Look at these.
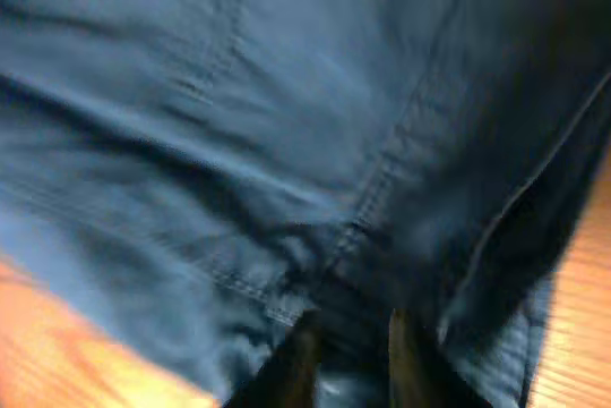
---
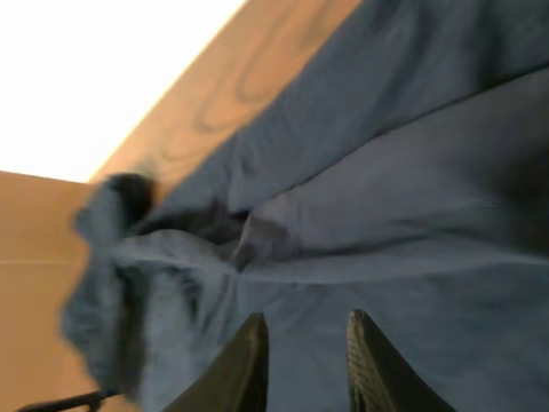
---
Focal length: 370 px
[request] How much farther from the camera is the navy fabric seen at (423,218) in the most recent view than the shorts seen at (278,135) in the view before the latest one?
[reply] 3.2 cm
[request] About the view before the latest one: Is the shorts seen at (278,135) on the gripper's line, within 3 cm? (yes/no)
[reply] no
